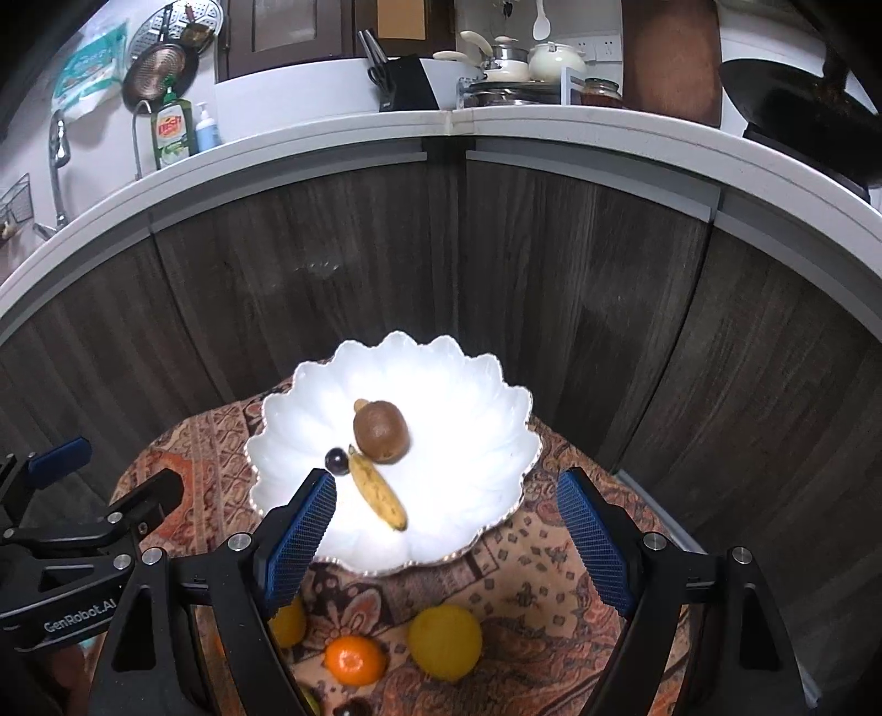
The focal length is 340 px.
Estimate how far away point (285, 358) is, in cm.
49.7
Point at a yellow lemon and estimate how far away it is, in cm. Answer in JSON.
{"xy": [445, 635], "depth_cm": 18.6}
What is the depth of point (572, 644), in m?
0.20
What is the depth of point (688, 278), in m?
0.22
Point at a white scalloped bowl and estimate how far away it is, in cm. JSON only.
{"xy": [457, 483], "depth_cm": 33.0}
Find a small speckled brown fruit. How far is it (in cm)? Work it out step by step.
Location: (378, 426)
Edges: (370, 402), (390, 461)
Size in the image = √((390 - 370)² + (461 - 402)²) = 62 px
True size ≈ 6.4 cm
Distance = focal length · true size / size in the image = 340 · 6.4 / 62 = 35.1 cm
